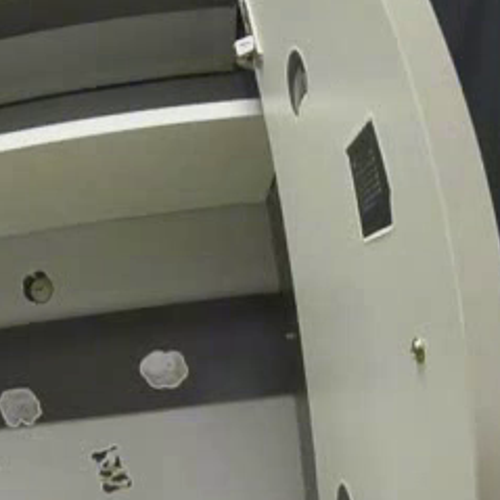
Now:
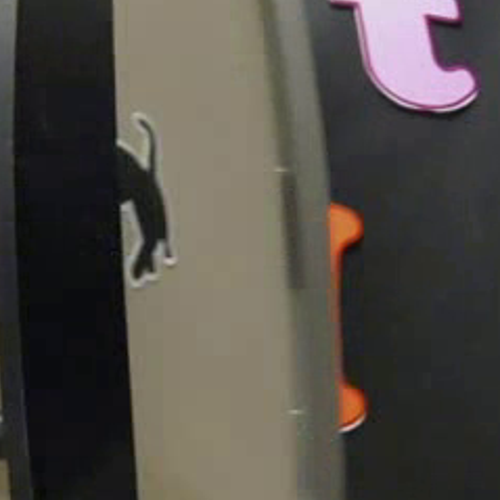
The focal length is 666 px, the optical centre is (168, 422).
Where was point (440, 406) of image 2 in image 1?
hidden
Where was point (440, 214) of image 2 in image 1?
hidden
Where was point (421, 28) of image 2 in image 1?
hidden
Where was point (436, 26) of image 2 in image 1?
hidden
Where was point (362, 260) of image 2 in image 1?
hidden
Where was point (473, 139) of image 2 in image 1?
hidden
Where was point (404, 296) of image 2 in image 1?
hidden
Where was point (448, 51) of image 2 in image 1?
hidden
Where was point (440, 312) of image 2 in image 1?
hidden
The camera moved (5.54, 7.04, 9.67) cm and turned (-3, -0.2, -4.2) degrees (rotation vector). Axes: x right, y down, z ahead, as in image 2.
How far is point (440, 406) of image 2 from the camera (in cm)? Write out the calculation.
Match in image 1: hidden, so can't triangulate
Estimated depth ~ 70.0 cm
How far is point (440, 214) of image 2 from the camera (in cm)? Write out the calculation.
Match in image 1: hidden, so can't triangulate
Estimated depth ~ 67.8 cm
